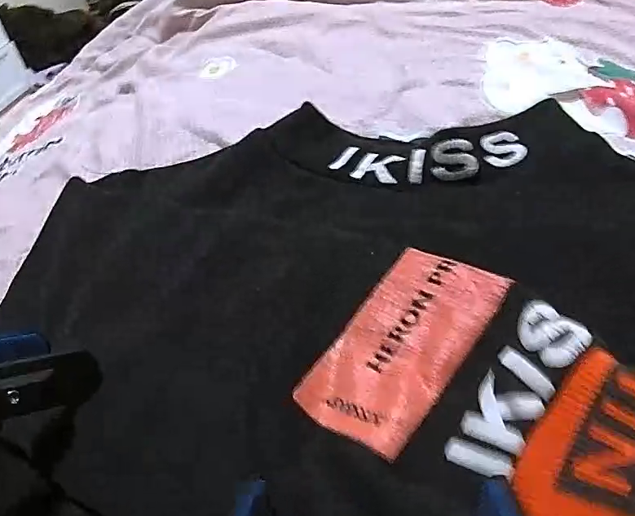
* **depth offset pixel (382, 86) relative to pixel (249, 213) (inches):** 3.7
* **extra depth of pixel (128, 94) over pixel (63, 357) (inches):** 11.7
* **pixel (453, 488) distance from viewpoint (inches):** 4.2
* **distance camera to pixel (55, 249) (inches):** 10.0
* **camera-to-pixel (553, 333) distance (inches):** 5.0
